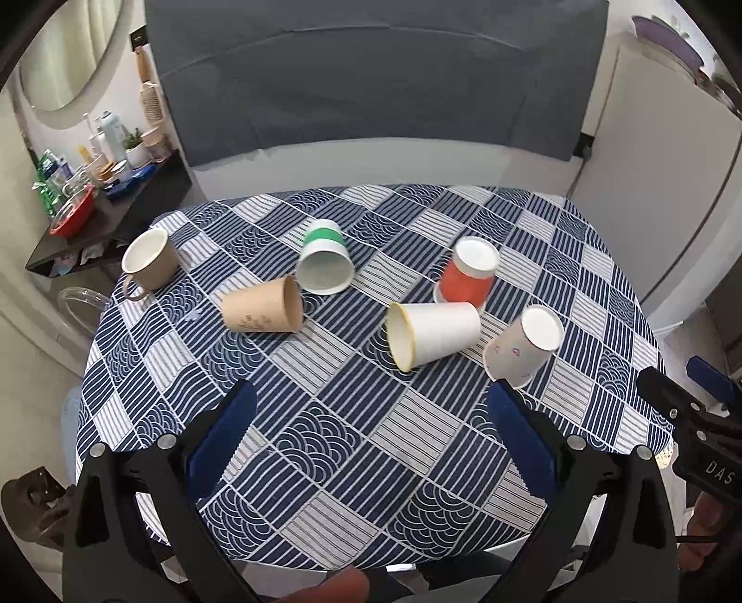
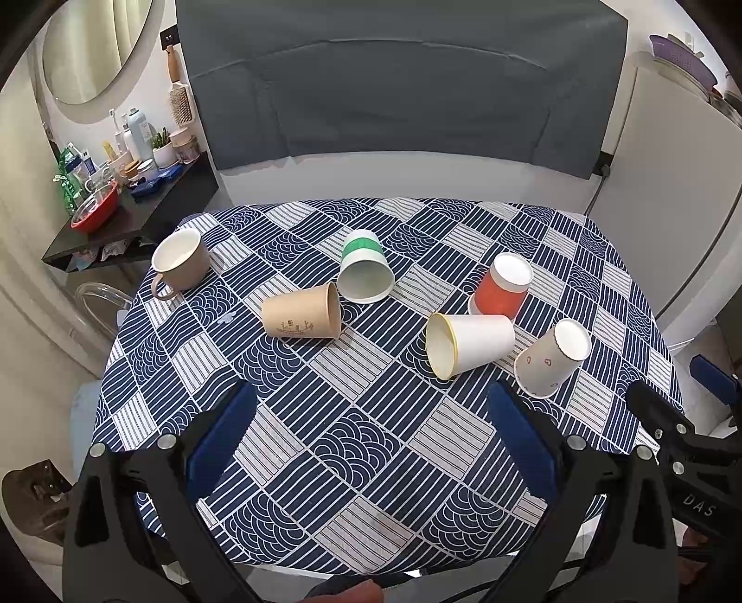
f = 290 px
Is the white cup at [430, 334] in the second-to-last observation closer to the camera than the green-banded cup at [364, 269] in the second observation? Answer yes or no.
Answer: yes
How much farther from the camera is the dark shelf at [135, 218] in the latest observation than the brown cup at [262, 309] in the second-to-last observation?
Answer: 16.1 centimeters
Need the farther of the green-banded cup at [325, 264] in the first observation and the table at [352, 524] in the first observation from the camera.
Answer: the green-banded cup
